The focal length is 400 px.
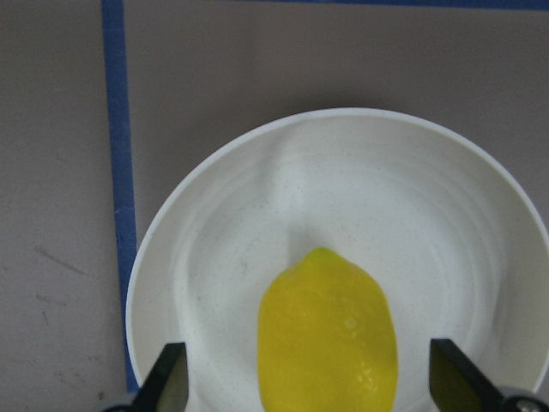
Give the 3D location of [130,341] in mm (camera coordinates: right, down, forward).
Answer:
(-66, 61, 181)

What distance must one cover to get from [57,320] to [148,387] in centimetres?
12.3

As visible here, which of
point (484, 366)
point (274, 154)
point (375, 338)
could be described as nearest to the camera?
point (375, 338)

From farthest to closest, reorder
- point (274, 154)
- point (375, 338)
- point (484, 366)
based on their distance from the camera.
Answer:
1. point (484, 366)
2. point (274, 154)
3. point (375, 338)

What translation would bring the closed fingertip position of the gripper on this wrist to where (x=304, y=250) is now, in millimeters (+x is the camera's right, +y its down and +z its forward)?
(2, -36, 39)

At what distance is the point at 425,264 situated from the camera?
0.664 ft

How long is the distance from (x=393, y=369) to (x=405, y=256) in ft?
0.22

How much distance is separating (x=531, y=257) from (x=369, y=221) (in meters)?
0.08

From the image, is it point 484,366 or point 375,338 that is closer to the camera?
point 375,338

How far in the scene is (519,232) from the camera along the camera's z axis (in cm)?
18.4

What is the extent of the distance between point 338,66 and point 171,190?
100 mm

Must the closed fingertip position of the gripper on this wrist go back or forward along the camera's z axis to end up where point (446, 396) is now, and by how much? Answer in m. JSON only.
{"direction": "back", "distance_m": 0.029}

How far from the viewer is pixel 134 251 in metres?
0.20

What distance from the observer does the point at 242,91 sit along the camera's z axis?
187 mm

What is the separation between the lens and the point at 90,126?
19.0 cm

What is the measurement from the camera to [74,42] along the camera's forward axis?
0.18 meters

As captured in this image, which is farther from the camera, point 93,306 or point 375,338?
point 93,306

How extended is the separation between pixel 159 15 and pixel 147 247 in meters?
0.10

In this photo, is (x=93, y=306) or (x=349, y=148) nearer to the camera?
(x=349, y=148)

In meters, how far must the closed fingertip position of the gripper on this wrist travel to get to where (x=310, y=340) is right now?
0.01

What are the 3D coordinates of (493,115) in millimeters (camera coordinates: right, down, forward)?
(104, -43, 191)

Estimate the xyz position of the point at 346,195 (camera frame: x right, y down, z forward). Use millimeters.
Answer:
(34, -5, 194)

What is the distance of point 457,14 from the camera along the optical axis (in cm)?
18.1

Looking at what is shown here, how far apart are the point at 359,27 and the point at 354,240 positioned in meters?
0.10

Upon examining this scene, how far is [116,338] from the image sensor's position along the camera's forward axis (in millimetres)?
212

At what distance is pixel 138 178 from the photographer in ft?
0.64

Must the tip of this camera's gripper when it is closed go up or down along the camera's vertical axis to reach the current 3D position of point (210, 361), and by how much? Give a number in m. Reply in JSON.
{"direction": "down", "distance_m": 0.024}
